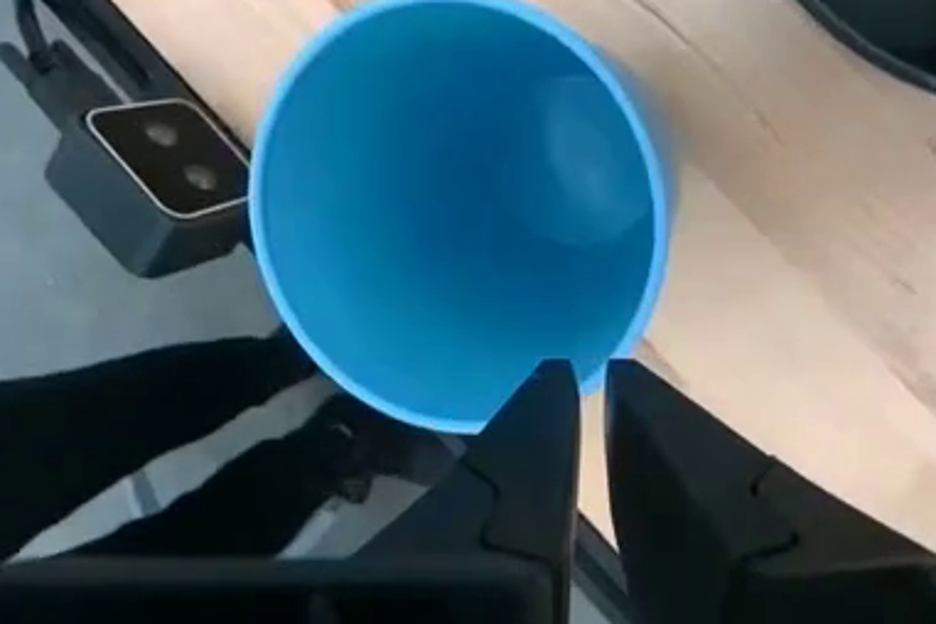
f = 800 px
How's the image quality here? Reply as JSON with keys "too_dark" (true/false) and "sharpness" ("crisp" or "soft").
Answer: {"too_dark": false, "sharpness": "soft"}
How much farther forward along the gripper's pointing direction is the blue cup seen at 458,207 than the fingertips in cm?
Answer: about 9.7 cm
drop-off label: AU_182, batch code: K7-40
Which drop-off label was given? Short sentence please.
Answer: The drop-off label is AU_182.
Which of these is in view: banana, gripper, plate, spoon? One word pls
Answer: Gripper
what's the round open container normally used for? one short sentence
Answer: It's normally used for holding drinks.
